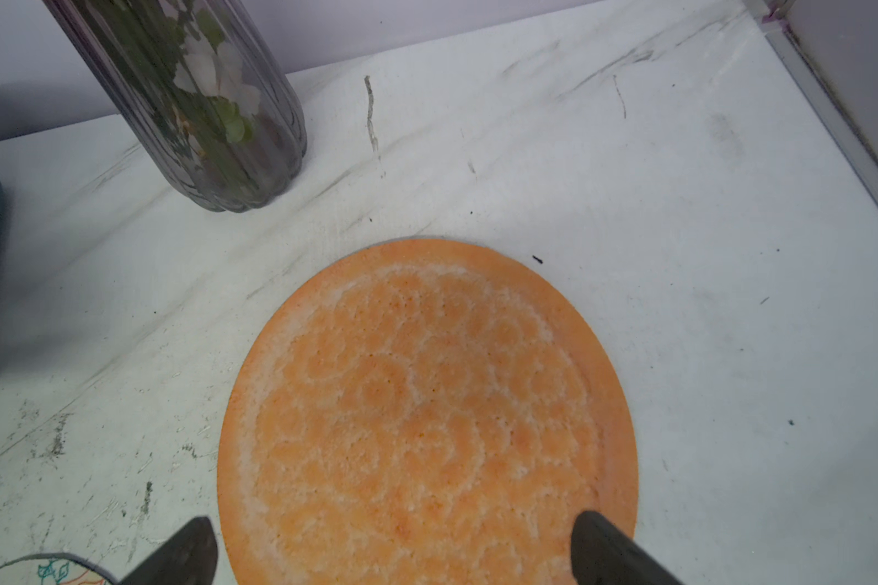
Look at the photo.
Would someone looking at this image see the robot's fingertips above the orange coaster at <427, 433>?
No.
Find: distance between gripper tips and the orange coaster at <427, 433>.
Estimated at 10.5 cm.
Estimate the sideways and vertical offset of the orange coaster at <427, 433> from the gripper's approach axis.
It's 1.9 cm to the right and 4.9 cm down.
